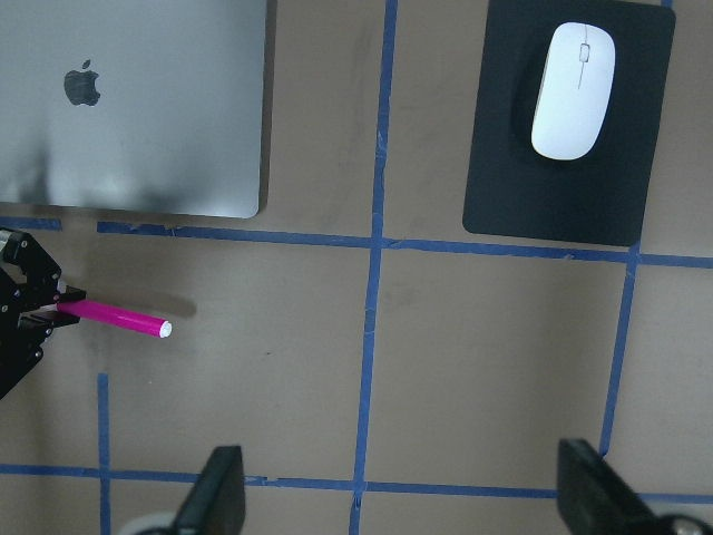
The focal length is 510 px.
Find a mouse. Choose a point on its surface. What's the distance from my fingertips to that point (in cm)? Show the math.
Where the fingertips would meet: at (398, 457), depth ~ 16.0 cm
Mouse: at (577, 75), depth ~ 42.6 cm
Ahead = object depth - fingertip depth = 42.6 - 16.0 = 26.6 cm
Right of the fingertips ~ 16.7 cm
Down from the fingertips ~ -21.7 cm
Distance = sqrt(ahead**2 + right**2 + down**2) = sqrt(26.6**2 + 16.7**2 + (-21.7)**2) = 38.2 cm
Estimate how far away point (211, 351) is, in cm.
48.2
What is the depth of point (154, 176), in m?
0.450
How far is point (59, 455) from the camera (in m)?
0.493
